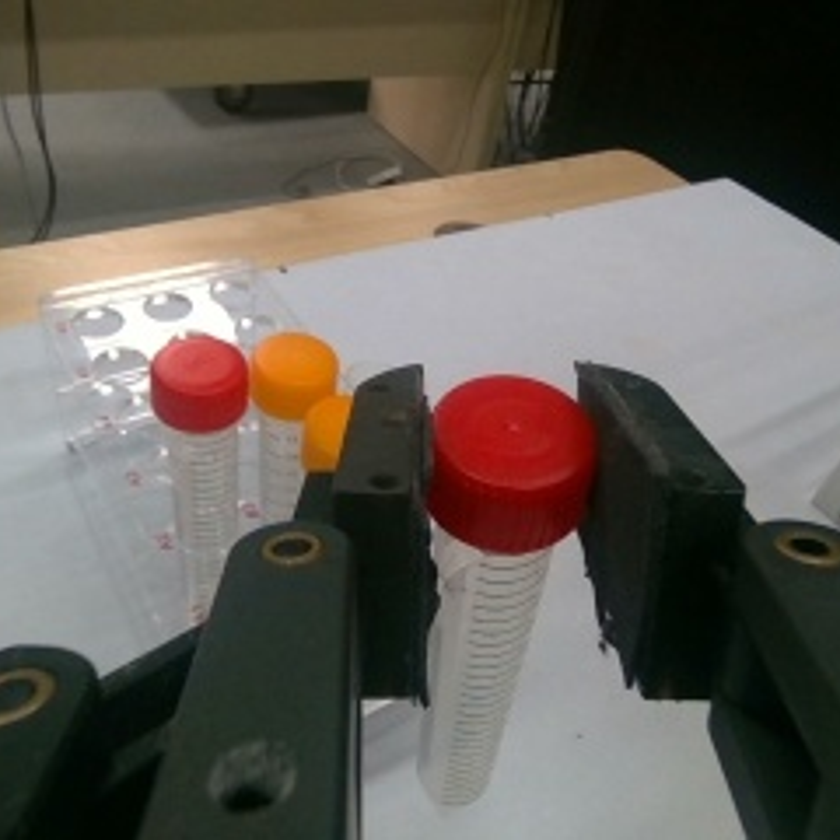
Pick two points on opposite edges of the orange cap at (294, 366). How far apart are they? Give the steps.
Real size ≈ 2.0 cm
Edge pixels: (294, 334), (294, 418)
Size in the image = 418 - 334 = 84 px
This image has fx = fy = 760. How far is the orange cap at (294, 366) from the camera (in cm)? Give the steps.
Distance from the camera = focal length · real size / size in the image = 760 · 2.0 / 84 = 18.1 cm
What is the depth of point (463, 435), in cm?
10.2
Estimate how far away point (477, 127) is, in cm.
188.3
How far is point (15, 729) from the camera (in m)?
0.055
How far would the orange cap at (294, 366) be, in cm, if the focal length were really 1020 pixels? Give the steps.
Distance from the camera = focal length · real size / size in the image = 1020 · 2.0 / 84 = 24.3 cm
